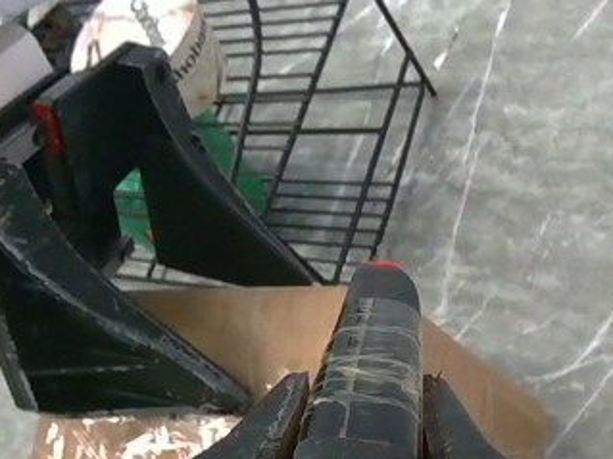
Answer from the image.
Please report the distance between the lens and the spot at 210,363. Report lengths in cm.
It's about 28.0 cm away.
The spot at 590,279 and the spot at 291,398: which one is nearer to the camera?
The spot at 291,398 is closer to the camera.
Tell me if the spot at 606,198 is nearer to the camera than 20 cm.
No
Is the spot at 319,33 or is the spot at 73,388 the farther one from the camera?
It would be the spot at 319,33.
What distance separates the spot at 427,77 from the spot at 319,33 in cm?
It's about 12.9 cm.
